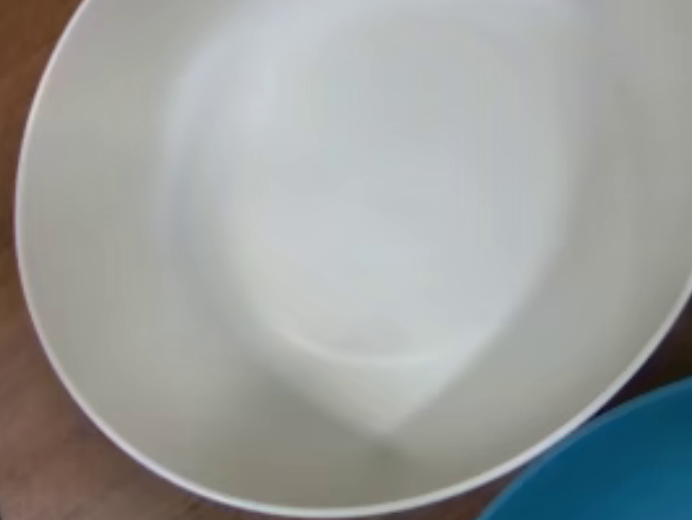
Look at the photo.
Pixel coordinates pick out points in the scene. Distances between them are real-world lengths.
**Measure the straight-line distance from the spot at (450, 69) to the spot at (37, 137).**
129 millimeters.

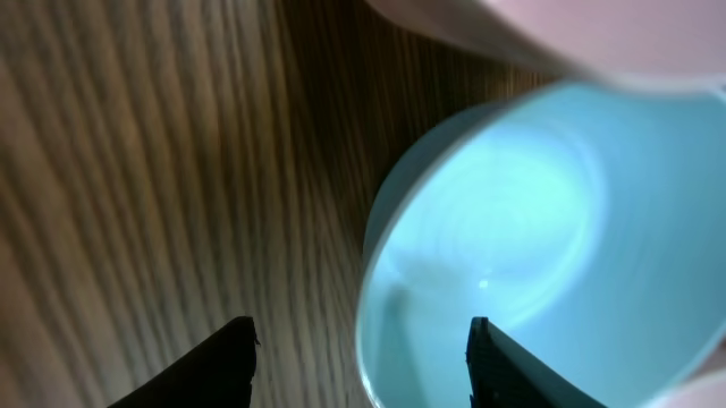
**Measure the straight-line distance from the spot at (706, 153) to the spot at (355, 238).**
106 millimeters.

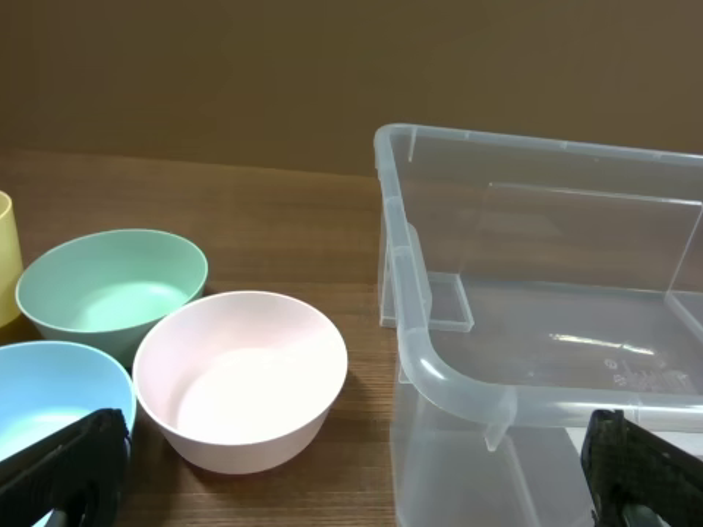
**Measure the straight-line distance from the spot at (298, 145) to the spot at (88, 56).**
253 millimeters.

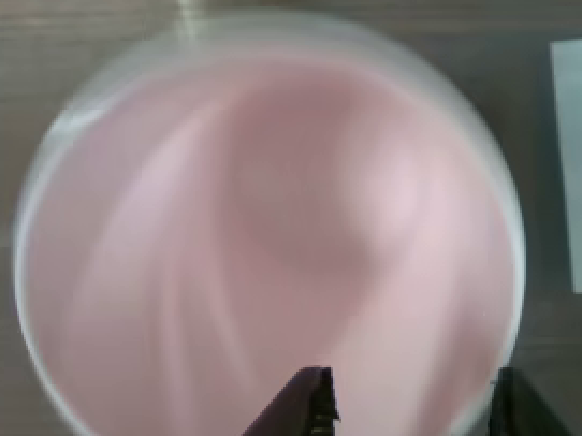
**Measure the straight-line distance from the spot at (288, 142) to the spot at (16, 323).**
111 millimeters.

